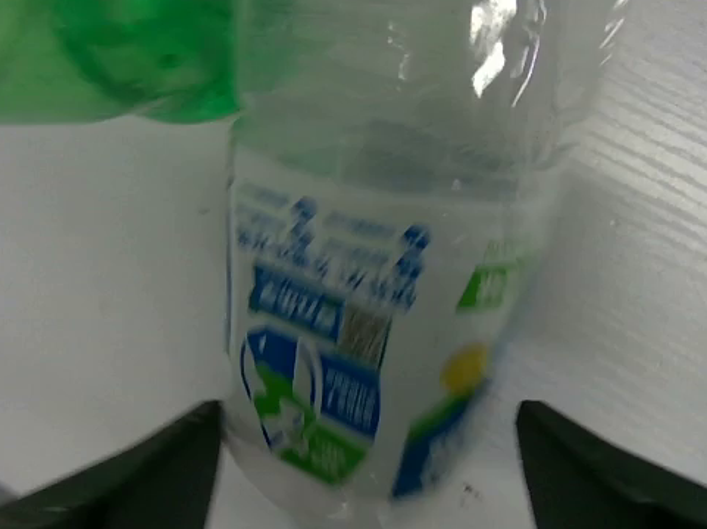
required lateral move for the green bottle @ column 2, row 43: Left
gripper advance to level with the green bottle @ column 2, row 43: 1.7 centimetres
